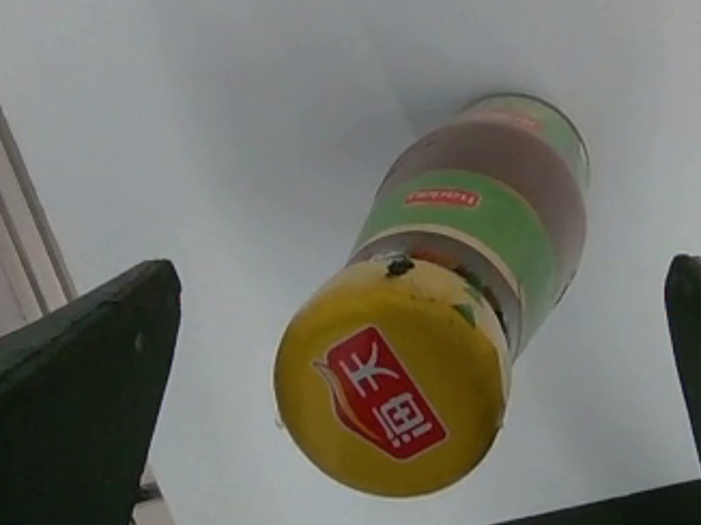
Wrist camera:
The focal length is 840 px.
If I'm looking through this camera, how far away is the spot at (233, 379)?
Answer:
That's 34.9 centimeters.
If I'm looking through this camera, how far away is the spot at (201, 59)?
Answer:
That's 31.3 centimeters.
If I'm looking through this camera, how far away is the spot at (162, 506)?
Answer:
That's 38.3 centimeters.
